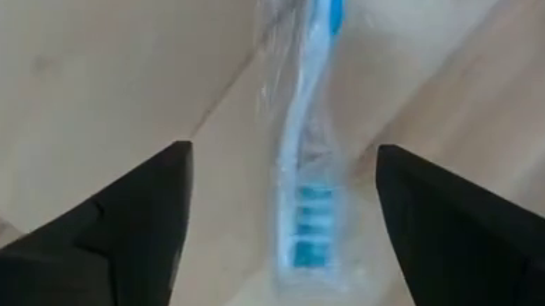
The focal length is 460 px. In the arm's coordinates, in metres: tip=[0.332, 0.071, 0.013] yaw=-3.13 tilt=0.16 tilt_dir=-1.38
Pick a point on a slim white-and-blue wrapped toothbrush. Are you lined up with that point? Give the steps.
Slim white-and-blue wrapped toothbrush: pixel (315, 53)
Where the gripper would land: (280, 128)
Gap right in the image ≈ 0.010 m
Gap up in the image ≈ 0.023 m
Image right, in the arm's axes = (cos(yaw), sin(yaw)) = (cos(-3.13), sin(-3.13)) = (-1.000, -0.012)
Image up, in the arm's axes = (-sin(yaw), cos(yaw)) = (0.012, -1.000)
Move = gap right · image right + gap up · image up = 0.010 · (-1.000, -0.012) + 0.023 · (0.012, -1.000) = (-0.010, -0.023) m
Goal = tip + move = (0.332, 0.071) + (-0.010, -0.023) = (0.322, 0.048) m
Distance to move = √((-0.010)² + (-0.023)²) = 0.025 m
Lined up (within 0.02 m)? 0.025 ≥ 0.02, so no
